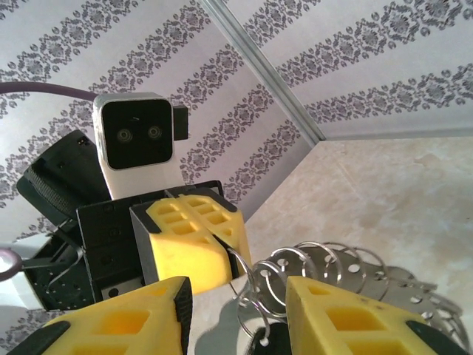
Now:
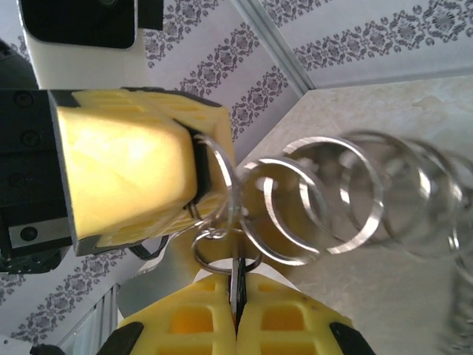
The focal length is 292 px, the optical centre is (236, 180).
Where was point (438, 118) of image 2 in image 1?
[438, 175]
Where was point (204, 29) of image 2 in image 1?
[225, 91]
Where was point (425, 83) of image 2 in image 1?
[425, 141]
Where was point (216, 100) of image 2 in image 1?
[235, 151]
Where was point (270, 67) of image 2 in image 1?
[284, 121]
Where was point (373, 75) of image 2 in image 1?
[378, 130]
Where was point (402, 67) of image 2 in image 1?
[404, 125]
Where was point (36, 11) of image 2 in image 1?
moved
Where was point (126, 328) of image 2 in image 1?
on the gripper
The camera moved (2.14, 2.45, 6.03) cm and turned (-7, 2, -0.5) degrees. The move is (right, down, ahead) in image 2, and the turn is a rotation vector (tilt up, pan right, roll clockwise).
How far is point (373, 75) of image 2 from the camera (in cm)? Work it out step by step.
Same point in image 1: (378, 130)
Lens distortion: small
With the camera's turn undone = (378, 130) rotated by (7, -2, 0.5) degrees = (370, 95)
Parallax in y = 95 − 75 = 20 px
Pixels from centre = 95 − 180 = -85 px
Depth = (focal length × move down − pixels from centre × move ahead) ÷ parallax = (292 × 2.45 − (-85) × 6.03) ÷ 20 = (715.4 − (-512.55)) ÷ 20 = 1227.95 ÷ 20 = 61.4 cm
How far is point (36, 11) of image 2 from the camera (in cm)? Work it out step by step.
Same point in image 1: it moved, so can't triangulate
Depth by eye ≈ 11.2 cm
